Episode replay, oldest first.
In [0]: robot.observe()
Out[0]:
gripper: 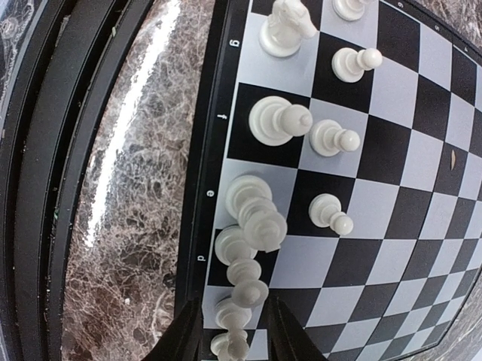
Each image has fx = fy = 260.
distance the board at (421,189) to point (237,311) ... 0.12 meters
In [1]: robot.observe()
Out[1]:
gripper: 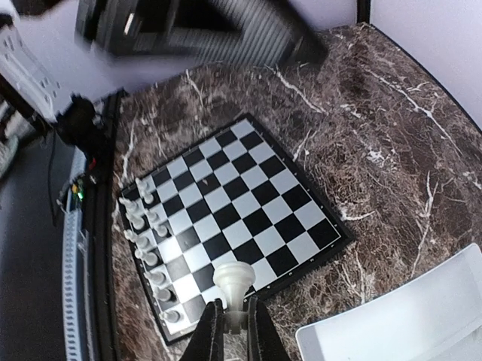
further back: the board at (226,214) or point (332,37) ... point (332,37)
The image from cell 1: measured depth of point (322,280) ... 0.30 meters
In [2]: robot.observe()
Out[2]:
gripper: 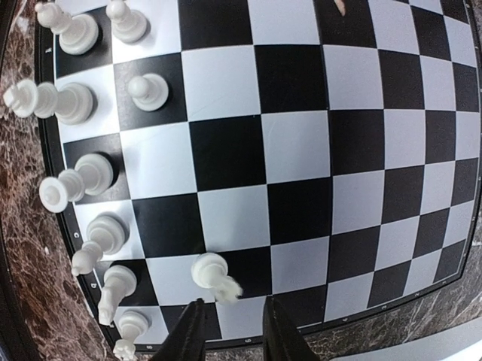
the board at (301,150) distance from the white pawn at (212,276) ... 0.07 meters
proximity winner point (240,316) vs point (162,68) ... point (162,68)
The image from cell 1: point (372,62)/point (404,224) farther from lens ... point (372,62)
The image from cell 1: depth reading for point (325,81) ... 0.47 meters
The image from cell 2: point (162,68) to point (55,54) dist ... 0.06 meters
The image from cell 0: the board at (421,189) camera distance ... 0.12 meters
